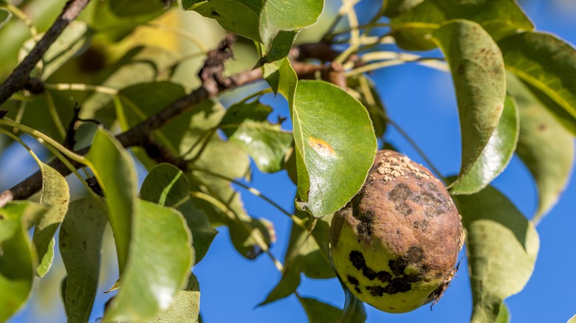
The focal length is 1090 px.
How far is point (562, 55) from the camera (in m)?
0.514
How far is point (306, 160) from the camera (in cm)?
40.7
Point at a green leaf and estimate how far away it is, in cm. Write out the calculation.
Pixel: (474, 85)
Edge pixels: (468, 21), (470, 170)
Apparent size = √((470 − 468)² + (170 − 21)²) = 149 px
Physical size ≈ 6.4 cm
Depth = focal length × physical size ÷ apparent size = 1090 × 6.4 ÷ 149 = 46.8 cm
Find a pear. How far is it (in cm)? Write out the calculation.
Pixel: (396, 236)
Edge pixels: (391, 311), (404, 156)
Apparent size = √((404 − 391)² + (311 − 156)²) = 156 px
Physical size ≈ 6.2 cm
Depth = focal length × physical size ÷ apparent size = 1090 × 6.2 ÷ 156 = 43.3 cm
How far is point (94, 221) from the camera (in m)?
0.457
